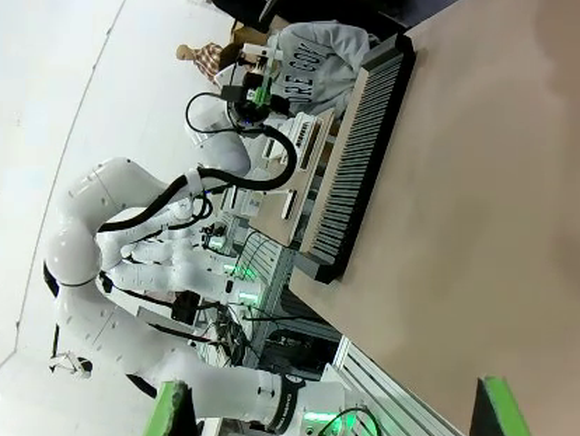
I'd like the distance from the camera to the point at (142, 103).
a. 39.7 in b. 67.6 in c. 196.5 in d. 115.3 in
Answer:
c.
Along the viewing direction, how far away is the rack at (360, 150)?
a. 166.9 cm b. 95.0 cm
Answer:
b.
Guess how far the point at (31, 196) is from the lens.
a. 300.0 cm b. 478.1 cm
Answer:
b.
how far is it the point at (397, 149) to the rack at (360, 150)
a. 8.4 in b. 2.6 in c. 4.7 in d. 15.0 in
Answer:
c.
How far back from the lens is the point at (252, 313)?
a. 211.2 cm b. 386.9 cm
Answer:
a.
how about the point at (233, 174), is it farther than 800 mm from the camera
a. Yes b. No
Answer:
a.
